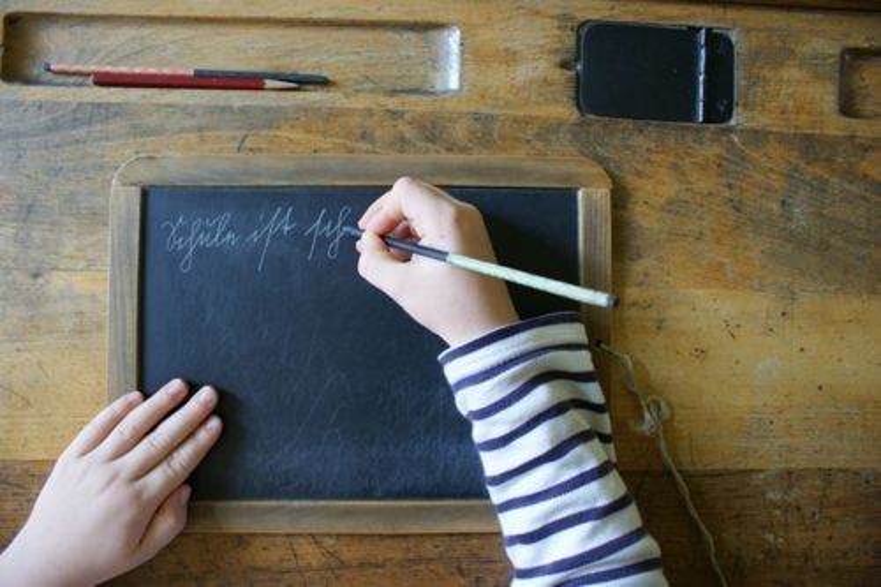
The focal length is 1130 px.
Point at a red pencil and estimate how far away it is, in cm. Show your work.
Pixel: (187, 81)
Edge pixels: (92, 78), (298, 87)
Size in pixels = sqrt((298 - 92)**2 + (87 - 78)**2) = 206 px
True size ~ 12.6 cm
Distance from the camera = focal length * true size / size in pixels = 1130 * 12.6 / 206 = 69.1 cm
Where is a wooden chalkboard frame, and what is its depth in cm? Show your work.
Pixel: (340, 177)
Edge pixels: (108, 364), (608, 230)
Size in pixels = sqrt((608 - 108)**2 + (364 - 230)**2) = 518 px
True size ~ 31.3 cm
Distance from the camera = focal length * true size / size in pixels = 1130 * 31.3 / 518 = 68.3 cm
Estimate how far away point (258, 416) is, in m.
0.676
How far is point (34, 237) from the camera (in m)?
0.685
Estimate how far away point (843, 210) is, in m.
0.710
